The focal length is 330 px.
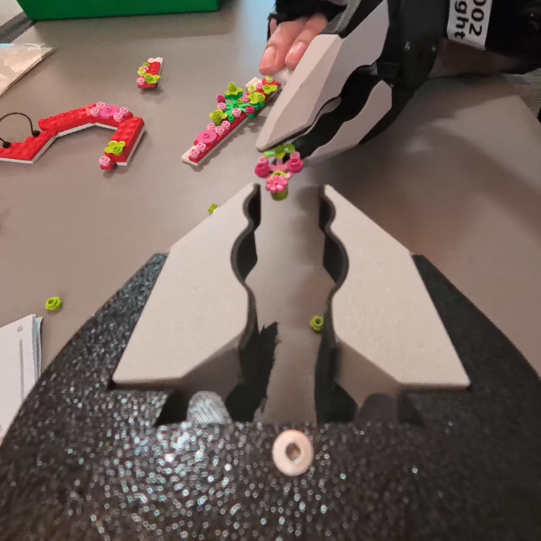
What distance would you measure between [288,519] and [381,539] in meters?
0.012

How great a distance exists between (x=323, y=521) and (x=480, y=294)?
0.558 feet

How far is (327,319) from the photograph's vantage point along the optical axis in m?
0.077

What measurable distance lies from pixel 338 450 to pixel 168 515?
2.4 cm

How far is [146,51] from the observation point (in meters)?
0.364

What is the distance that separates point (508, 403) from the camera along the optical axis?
2.43 inches

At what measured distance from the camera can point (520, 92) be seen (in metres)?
0.283

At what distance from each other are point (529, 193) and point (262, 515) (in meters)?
0.254

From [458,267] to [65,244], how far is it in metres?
0.243

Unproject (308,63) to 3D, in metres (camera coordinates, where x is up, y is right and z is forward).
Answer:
(0.099, 0.018, 0.145)

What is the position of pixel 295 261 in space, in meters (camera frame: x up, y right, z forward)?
(0.007, 0.016, 0.200)

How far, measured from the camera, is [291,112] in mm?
147

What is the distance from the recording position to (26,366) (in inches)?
7.04

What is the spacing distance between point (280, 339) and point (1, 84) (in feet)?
1.314

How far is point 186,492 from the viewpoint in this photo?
0.051 meters

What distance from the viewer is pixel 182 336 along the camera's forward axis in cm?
7.5

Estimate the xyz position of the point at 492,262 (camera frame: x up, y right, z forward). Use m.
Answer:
(0.006, 0.129, 0.187)

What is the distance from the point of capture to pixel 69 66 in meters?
0.356
